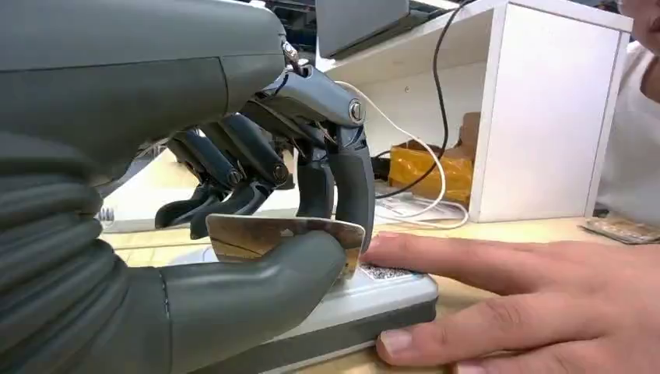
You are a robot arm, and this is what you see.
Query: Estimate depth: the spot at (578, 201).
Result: 16.5 inches
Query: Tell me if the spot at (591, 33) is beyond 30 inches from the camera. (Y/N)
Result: N
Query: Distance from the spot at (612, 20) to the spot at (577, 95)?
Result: 3.4 inches
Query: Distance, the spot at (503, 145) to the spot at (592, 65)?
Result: 5.6 inches
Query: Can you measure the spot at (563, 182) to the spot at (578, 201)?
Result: 1.6 inches
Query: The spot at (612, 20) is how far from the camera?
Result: 14.5 inches
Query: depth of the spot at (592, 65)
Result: 14.8 inches
